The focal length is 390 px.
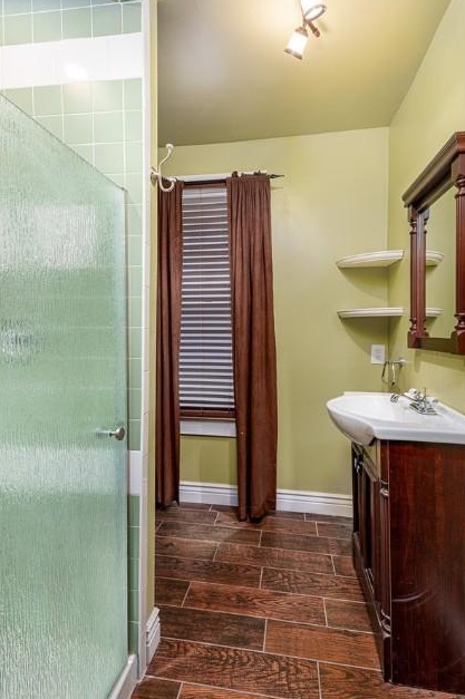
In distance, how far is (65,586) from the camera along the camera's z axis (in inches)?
41.5

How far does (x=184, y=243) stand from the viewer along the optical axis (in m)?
2.78

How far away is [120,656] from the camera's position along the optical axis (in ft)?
4.52

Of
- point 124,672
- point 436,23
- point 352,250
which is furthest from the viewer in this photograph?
point 352,250

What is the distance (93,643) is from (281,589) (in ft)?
3.49

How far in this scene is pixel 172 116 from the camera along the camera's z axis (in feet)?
7.81

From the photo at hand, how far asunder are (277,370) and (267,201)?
3.80ft

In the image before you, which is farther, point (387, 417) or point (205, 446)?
point (205, 446)

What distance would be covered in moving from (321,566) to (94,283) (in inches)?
75.1

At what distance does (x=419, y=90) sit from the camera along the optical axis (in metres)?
1.96

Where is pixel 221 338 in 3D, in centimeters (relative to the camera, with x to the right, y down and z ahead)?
(-8, -8, 280)

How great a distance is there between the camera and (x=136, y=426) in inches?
57.5

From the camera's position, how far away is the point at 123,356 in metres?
1.41

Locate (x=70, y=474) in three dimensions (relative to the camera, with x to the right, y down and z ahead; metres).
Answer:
(-0.45, 0.34, 1.09)

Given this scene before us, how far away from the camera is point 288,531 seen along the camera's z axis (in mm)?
2518

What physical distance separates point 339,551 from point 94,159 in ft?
7.75

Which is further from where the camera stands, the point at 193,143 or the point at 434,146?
the point at 193,143

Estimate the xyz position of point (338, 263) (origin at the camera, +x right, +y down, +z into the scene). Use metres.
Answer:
(0.70, -0.57, 2.54)

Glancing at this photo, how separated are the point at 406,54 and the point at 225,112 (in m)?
1.01

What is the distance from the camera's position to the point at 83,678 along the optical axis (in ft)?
3.72

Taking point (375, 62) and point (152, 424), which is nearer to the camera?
point (152, 424)

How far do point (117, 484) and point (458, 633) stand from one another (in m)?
1.31

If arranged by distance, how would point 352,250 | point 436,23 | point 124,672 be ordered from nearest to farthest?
point 124,672 < point 436,23 < point 352,250
